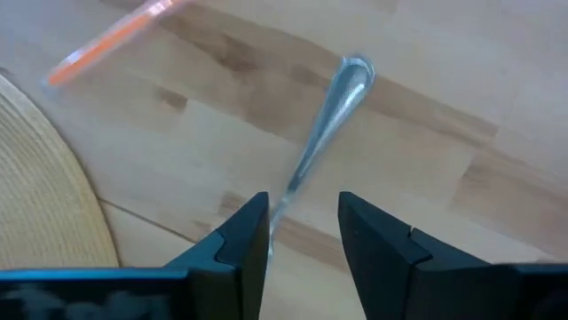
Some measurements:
If you stood in front of the camera looking at it, would the round woven placemat at pixel (54,229) be on your left?
No.

Someone sees this photo directly on a screen. Which half, right or left, should they look at to find the part of the round woven placemat at pixel (54,229)?
Left.

